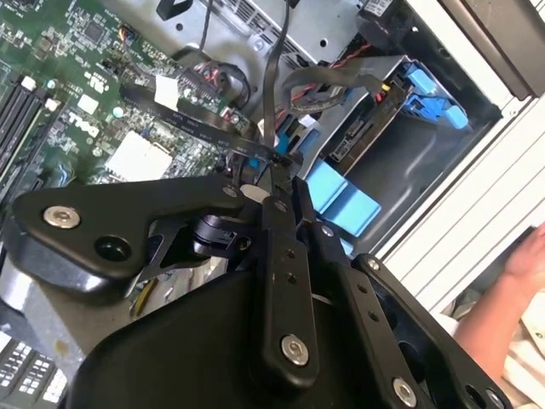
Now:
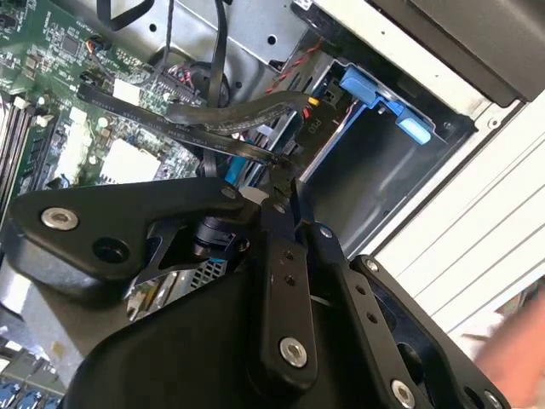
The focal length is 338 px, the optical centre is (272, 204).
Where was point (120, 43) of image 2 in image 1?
[147, 37]
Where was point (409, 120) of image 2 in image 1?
[454, 108]
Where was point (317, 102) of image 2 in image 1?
[388, 88]
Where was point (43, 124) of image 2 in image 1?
[52, 109]
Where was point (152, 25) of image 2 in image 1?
[178, 25]
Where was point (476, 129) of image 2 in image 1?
[502, 117]
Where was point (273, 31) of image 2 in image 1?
[326, 36]
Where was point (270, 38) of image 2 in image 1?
[322, 41]
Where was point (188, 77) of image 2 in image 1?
[213, 76]
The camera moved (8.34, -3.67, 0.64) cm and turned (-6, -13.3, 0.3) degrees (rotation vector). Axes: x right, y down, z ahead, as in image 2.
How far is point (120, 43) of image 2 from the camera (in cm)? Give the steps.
In image 1: (147, 37)
Lens distortion: small
Corrected for the turn = (147, 37) rotated by (6, 13.3, -0.3) degrees = (225, 2)
Disparity in x = 225 - 120 = 105 px
Pixels from centre = 225 - 272 = -47 px
Depth = (focal length * move right - pixels from centre * move ahead) / disparity = (338 * 8.34 - (-47) * 0.64) / 105 = (2818.92 - (-30.08)) / 105 = 2849 / 105 = 27.1 cm
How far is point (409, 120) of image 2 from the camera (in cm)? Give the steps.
In image 1: (454, 108)
Lens distortion: small
Corrected for the turn = (454, 108) rotated by (6, 13.3, -0.3) degrees = (583, 45)
Disparity in x = 583 - 409 = 174 px
Pixels from centre = 583 - 272 = 311 px
Depth = (focal length * move right - pixels from centre * move ahead) / disparity = (338 * 8.34 - 311 * 0.64) / 174 = (2818.92 - 199.04) / 174 = 2619.88 / 174 = 15.1 cm
